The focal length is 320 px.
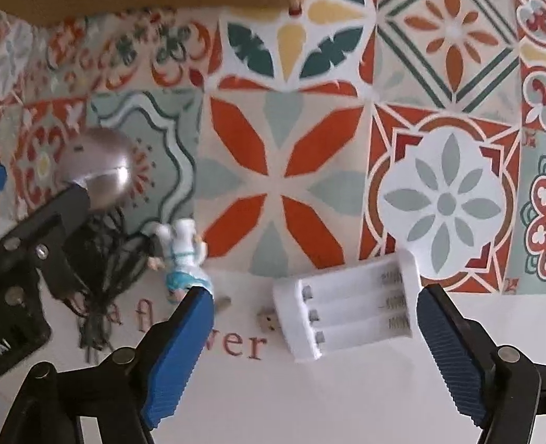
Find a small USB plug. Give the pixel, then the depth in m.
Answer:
(265, 320), 0.176 m

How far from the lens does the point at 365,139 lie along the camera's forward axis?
0.153 m

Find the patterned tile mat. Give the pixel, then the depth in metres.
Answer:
(449, 90), 0.140 metres

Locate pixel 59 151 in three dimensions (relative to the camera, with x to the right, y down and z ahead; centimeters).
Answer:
(-15.7, -4.7, 19.2)

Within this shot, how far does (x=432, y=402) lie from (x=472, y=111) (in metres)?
0.180

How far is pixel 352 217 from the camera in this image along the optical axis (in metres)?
0.159

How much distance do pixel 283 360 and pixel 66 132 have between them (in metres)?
0.210

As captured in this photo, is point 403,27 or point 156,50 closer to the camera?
point 403,27

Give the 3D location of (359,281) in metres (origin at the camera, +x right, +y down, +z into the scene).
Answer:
(0.043, 0.030, 0.156)

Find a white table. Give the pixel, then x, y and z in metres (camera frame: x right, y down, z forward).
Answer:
(361,419), at (0.053, 0.131, 0.176)

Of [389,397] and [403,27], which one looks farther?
[389,397]

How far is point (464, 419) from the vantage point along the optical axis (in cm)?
16.3

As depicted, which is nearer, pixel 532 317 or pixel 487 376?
pixel 487 376

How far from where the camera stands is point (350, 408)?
0.176 meters

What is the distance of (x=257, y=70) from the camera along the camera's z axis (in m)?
0.158

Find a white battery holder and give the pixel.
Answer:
(345, 312)

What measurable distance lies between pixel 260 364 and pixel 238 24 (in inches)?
7.82

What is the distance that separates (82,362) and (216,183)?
0.646 feet

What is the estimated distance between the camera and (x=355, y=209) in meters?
0.158

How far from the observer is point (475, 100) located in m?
0.137

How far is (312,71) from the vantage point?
153 millimetres
